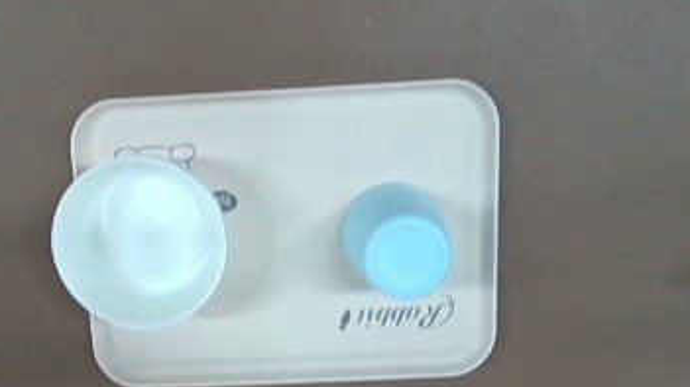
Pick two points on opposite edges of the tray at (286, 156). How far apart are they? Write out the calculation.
Real size ~ 22.1 cm
Edges: (282, 90), (297, 382)
Size in pixels = sqrt((297 - 282)**2 + (382 - 90)**2) = 292 px
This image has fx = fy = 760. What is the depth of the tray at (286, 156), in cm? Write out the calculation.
Depth = focal length * real size / size in pixels = 760 * 22.1 / 292 = 57.5 cm
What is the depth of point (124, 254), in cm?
56.0
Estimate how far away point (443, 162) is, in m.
0.55
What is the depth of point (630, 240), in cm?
55.7
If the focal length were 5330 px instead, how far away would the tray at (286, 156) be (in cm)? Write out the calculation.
Depth = focal length * real size / size in pixels = 5330 * 22.1 / 292 = 403.4 cm
